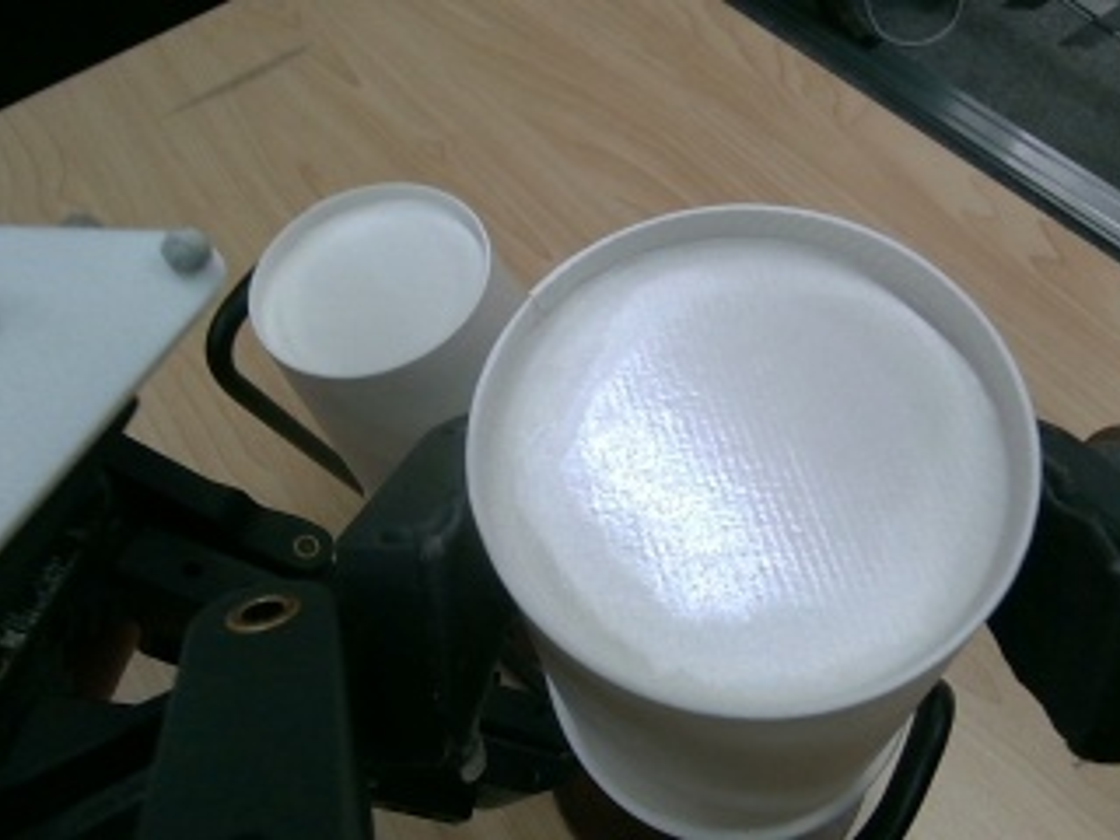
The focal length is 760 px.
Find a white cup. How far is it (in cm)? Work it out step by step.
Location: (386, 295)
Edge pixels: (292, 383), (489, 243)
Span in pixels = sqrt((489 - 292)^2 + (383 - 243)^2) = 242 px
Physical span: about 5.2 cm
Distance = focal length * physical span / span in pixels = 760 * 5.2 / 242 = 16.3 cm
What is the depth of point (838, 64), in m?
1.354
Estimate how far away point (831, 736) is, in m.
0.069
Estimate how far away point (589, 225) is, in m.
0.368
